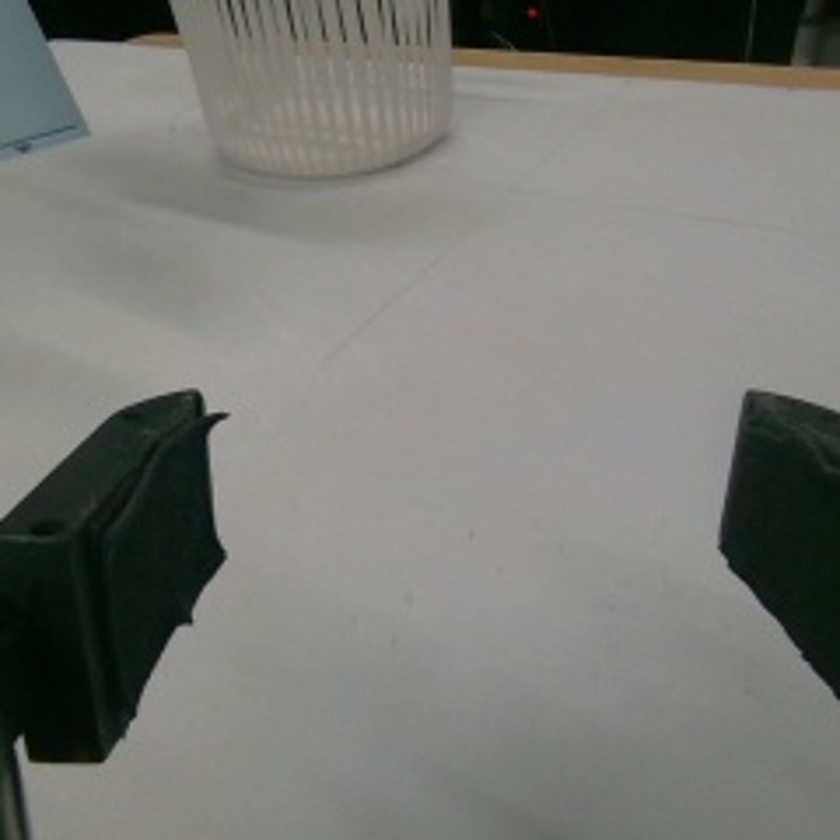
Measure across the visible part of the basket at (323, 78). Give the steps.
True span ≈ 11.9 cm
Edge pixels: (197, 89), (453, 89)
Apparent span = 453 − 197 = 256 px
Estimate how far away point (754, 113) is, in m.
0.35
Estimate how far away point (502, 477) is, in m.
0.20
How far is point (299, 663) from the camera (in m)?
0.16
